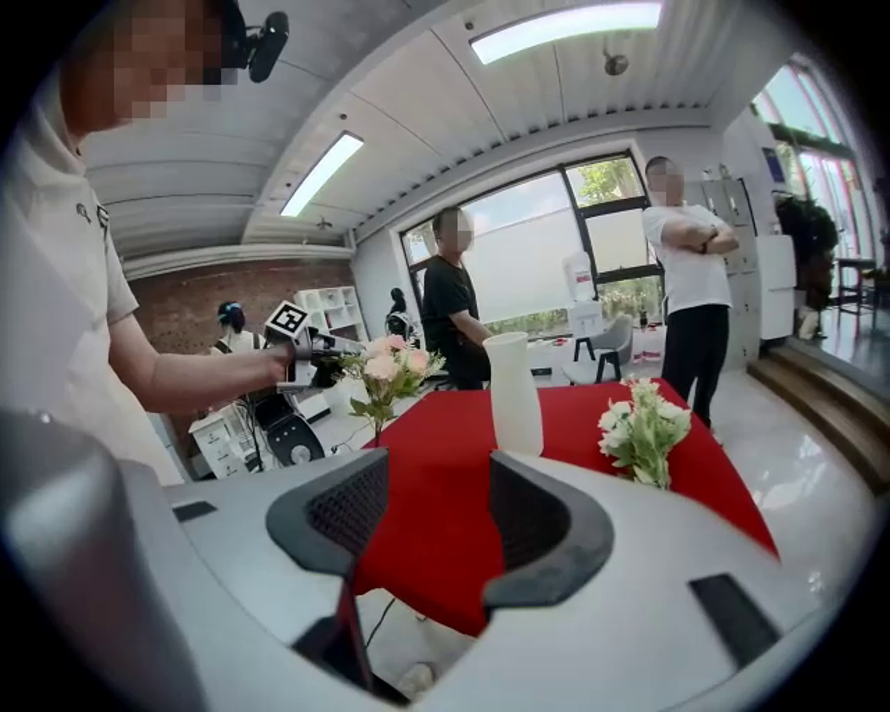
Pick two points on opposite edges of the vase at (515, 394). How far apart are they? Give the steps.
Actual span ≈ 8.0 cm
Opposite edges: (491, 398), (537, 392)
Span in the image = √((537 − 491)² + (398 − 392)²) = 46 px
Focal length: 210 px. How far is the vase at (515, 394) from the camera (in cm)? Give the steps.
Depth = focal length × actual span ÷ span in the image = 210 × 8.0 ÷ 46 = 36.5 cm
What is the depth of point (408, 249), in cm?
341.4
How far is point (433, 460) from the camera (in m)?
0.447
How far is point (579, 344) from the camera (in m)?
1.569
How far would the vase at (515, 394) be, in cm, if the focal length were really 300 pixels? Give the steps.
Depth = focal length × actual span ÷ span in the image = 300 × 8.0 ÷ 46 = 52.2 cm
